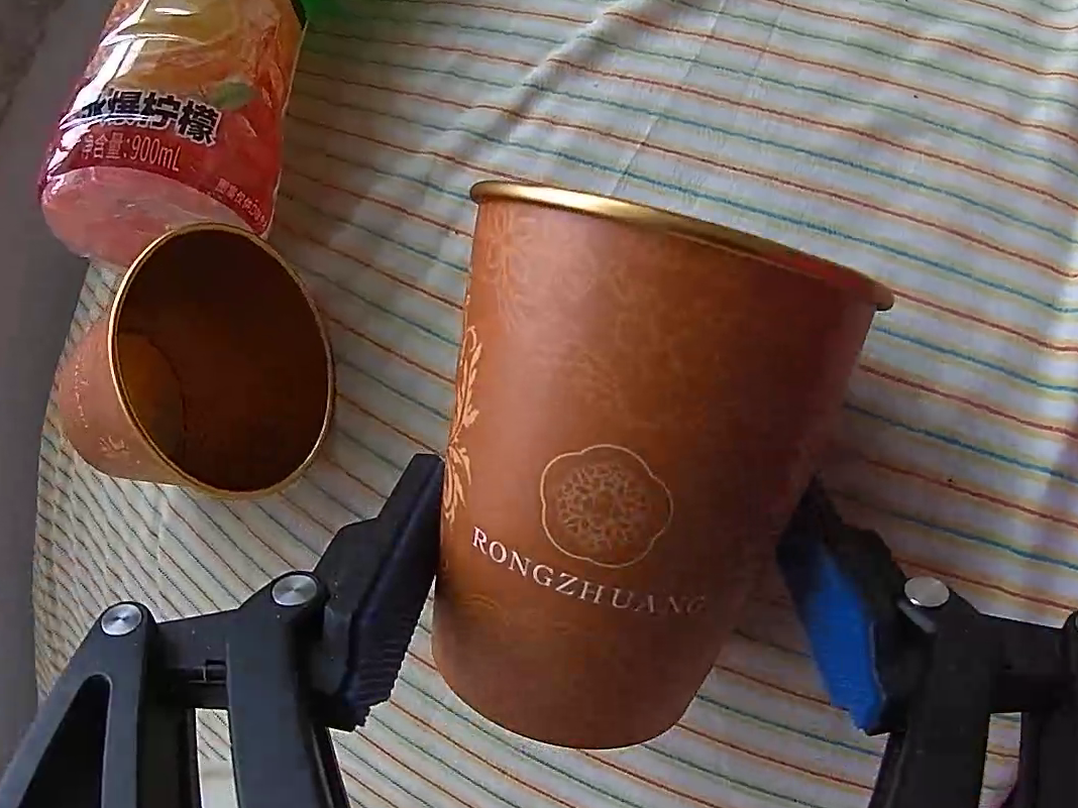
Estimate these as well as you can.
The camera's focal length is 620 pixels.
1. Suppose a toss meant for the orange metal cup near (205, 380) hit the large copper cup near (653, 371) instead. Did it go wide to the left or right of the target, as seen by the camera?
Right
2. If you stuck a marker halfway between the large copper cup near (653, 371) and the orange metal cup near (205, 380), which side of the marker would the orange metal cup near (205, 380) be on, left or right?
Left
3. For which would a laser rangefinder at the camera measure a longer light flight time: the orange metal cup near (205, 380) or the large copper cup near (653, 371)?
The orange metal cup
